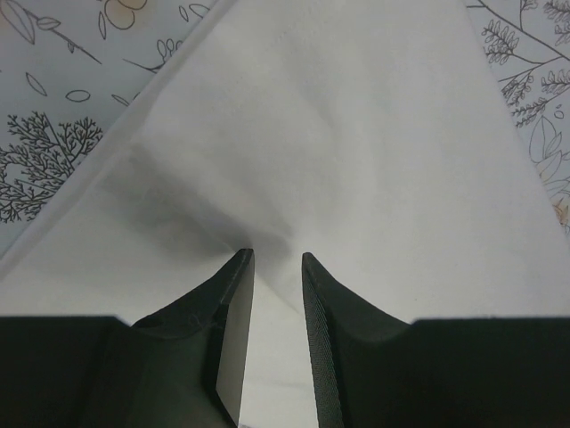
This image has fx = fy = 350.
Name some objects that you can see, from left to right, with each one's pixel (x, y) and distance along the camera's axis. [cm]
1. white cloth: [69, 69]; 11.1 cm
2. white cloth: [375, 139]; 14.8 cm
3. white cloth: [524, 44]; 13.9 cm

